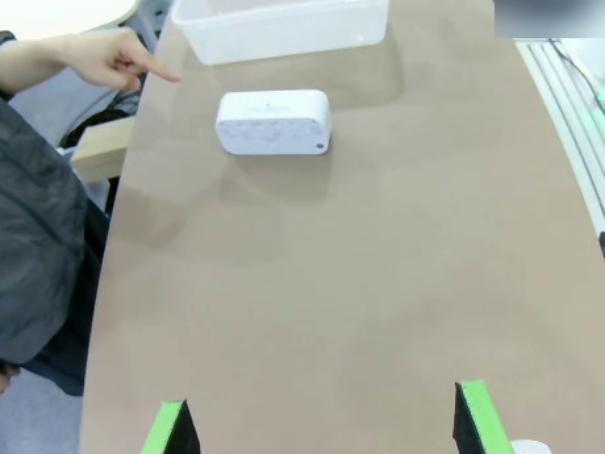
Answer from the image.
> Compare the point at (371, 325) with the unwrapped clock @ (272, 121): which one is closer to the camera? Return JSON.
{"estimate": "point at (371, 325)"}
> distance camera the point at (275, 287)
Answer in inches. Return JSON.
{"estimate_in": 20.1}
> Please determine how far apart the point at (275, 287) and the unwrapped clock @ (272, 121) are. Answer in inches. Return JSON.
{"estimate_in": 7.6}
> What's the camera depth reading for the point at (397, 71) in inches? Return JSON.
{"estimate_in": 26.1}
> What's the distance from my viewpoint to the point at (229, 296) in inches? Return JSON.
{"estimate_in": 20.2}
